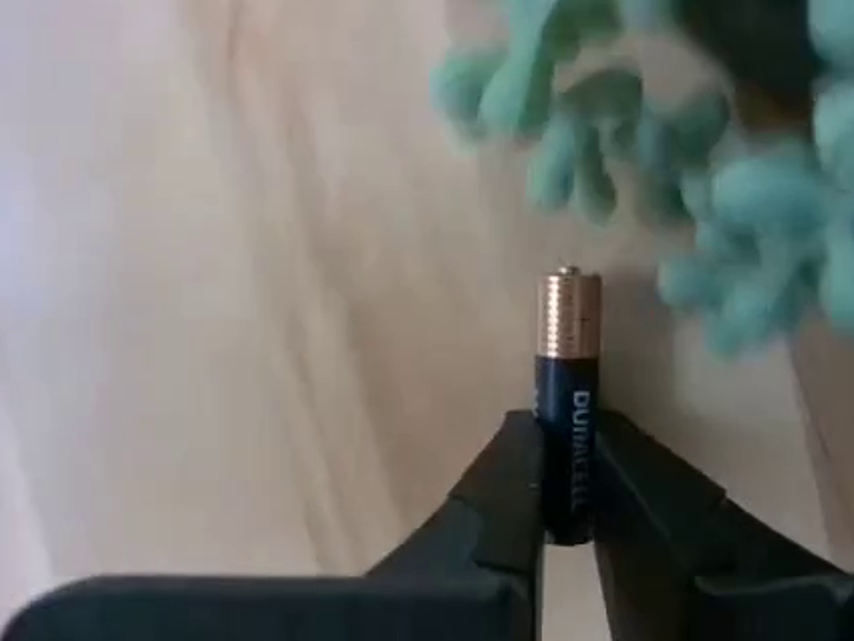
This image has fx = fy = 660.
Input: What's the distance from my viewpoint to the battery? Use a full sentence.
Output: The z-distance from the camera to the battery is 9.8 centimetres.
